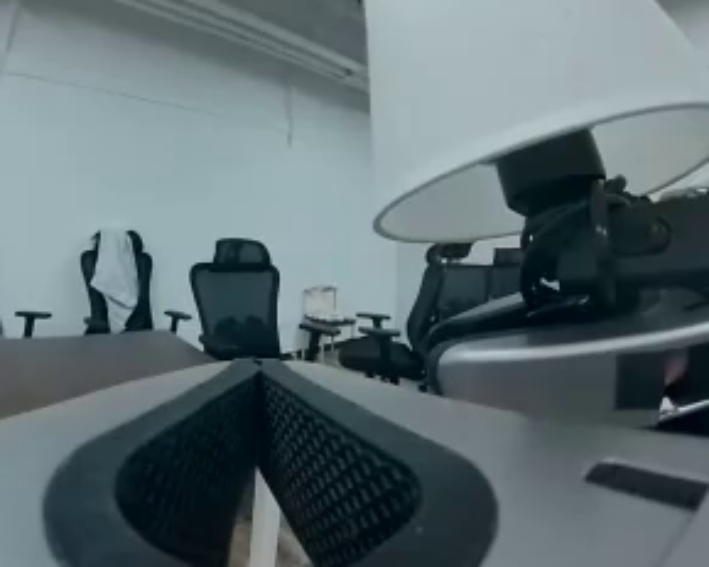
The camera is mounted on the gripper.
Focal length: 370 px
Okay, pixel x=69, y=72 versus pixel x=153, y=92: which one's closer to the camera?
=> pixel x=69, y=72
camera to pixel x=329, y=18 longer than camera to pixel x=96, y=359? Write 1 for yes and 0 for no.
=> 1
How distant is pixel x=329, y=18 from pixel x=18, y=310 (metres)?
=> ~3.7 meters
